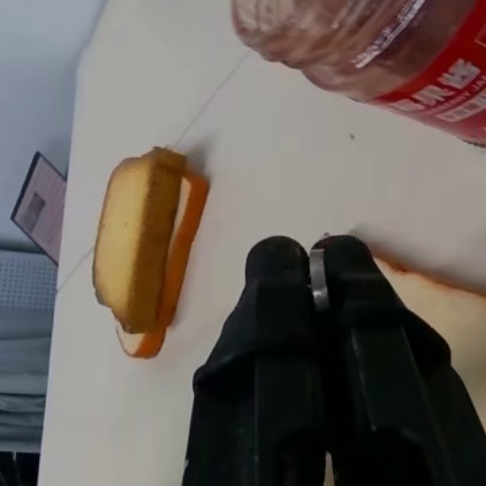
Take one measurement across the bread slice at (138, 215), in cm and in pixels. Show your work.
Real size: about 10.9 cm
Endpoints: (119, 321), (151, 150)
Size in the image = sqrt((151 - 119)^2 + (321 - 150)^2) = 174 px
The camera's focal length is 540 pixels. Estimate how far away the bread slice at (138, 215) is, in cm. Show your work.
Distance = focal length * real size / size in the image = 540 * 10.9 / 174 = 33.8 cm
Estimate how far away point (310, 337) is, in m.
0.067
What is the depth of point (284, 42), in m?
0.112
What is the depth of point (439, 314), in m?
0.144
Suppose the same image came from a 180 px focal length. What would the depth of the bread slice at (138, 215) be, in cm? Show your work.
Distance = focal length * real size / size in the image = 180 * 10.9 / 174 = 11.3 cm
